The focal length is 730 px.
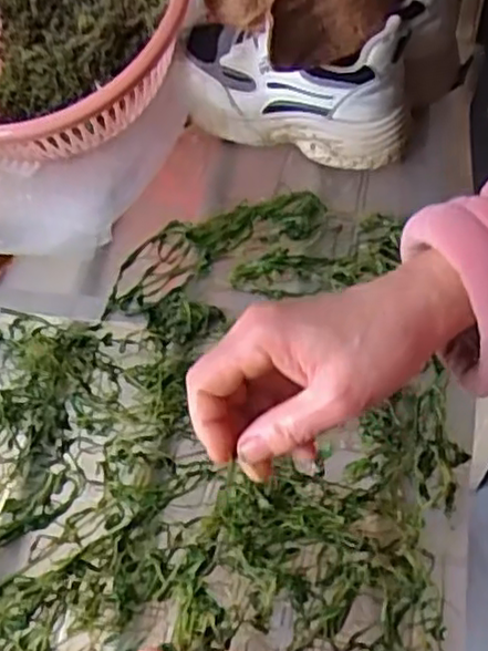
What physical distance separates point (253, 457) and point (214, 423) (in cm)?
2.6

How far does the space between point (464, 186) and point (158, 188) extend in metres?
0.28

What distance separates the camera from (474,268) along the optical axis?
0.34 meters

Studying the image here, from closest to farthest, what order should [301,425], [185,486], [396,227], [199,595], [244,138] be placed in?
1. [301,425]
2. [199,595]
3. [185,486]
4. [396,227]
5. [244,138]

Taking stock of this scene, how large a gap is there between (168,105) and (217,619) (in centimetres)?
45.2

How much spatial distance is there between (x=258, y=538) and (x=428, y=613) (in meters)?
0.12

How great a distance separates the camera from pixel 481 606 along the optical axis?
1537mm

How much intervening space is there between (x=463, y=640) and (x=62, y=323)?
4.177 ft

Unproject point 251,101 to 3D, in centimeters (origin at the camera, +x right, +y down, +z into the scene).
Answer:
(0.7, -19.4, 66.4)

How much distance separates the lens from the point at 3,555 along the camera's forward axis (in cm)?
49.0

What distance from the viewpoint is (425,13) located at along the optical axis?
653 mm

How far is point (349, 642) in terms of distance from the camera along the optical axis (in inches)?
16.93

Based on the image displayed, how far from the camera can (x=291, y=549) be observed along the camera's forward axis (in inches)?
18.62

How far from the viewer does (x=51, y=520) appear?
507mm

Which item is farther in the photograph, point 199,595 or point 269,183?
point 269,183

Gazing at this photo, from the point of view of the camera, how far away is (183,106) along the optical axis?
0.69 metres

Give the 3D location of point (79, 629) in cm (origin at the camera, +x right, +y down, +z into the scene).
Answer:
(-10.6, 19.5, 45.2)

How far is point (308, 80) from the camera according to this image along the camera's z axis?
62.0cm

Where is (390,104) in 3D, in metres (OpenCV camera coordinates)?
(0.123, -0.184, 0.641)

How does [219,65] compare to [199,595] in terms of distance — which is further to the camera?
[219,65]

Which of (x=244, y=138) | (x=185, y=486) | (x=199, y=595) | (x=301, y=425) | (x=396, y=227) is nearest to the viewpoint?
(x=301, y=425)

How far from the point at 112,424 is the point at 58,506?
2.82 inches
